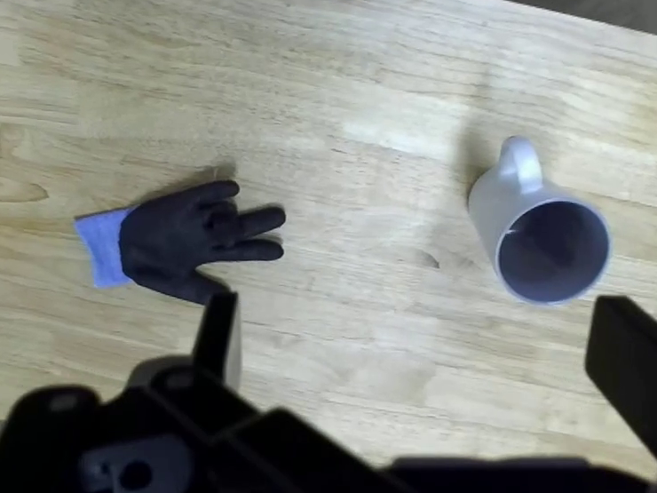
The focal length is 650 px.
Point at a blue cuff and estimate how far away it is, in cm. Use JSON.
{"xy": [98, 226], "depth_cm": 60.6}
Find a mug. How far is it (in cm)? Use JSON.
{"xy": [543, 231], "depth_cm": 57.0}
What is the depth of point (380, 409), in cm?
68.1
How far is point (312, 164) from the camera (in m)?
0.585
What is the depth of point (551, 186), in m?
0.495
